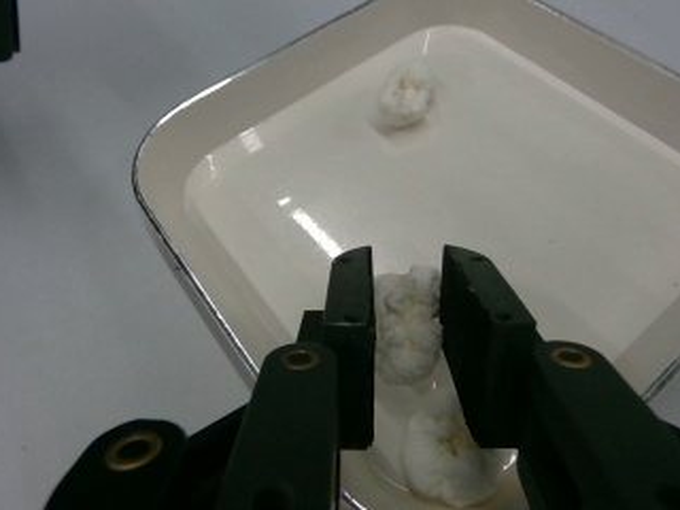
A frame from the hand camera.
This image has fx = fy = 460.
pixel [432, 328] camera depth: 92 mm.
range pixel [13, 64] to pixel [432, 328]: 224 mm.
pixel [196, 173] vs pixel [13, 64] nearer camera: Pixel [196, 173].
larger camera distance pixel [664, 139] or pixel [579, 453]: Pixel [664, 139].
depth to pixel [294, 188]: 152 mm.
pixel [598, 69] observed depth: 149 mm.
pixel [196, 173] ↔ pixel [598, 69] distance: 140 mm.
